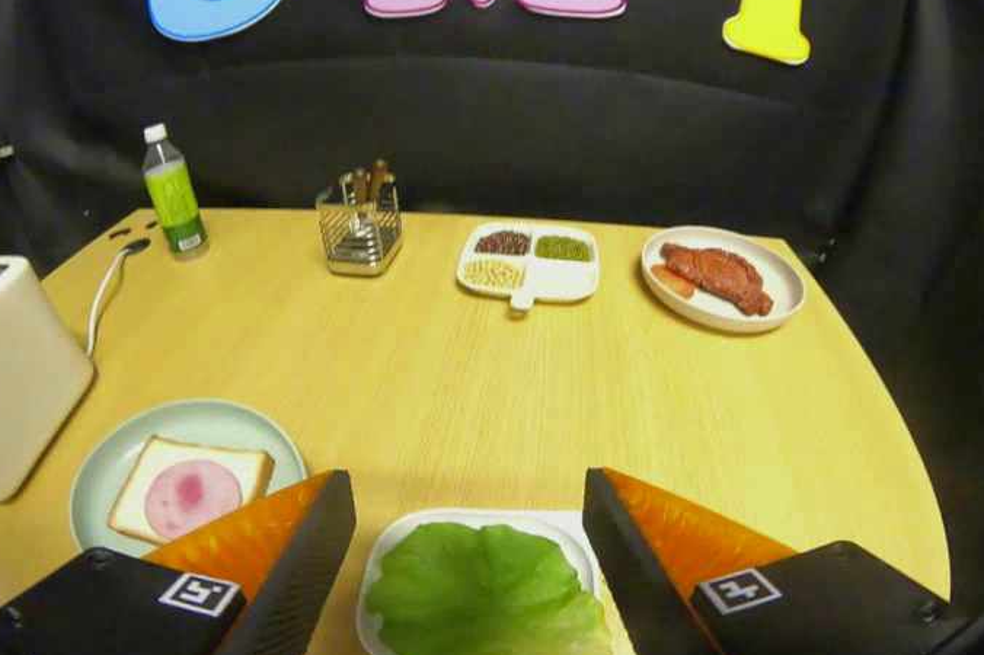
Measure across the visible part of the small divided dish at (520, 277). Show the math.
True size ≈ 16.0 cm
Edge pixels: (457, 265), (598, 265)
Apparent size = 598 − 457 = 141 px
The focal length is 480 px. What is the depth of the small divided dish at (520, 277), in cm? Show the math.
Distance = focal length × true size ÷ apparent size = 480 × 16.0 ÷ 141 = 54.5 cm
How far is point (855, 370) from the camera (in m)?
0.365
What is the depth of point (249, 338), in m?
0.453
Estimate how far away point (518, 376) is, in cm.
40.5
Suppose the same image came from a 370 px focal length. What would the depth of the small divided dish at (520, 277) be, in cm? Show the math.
Distance = focal length × true size ÷ apparent size = 370 × 16.0 ÷ 141 = 42.0 cm
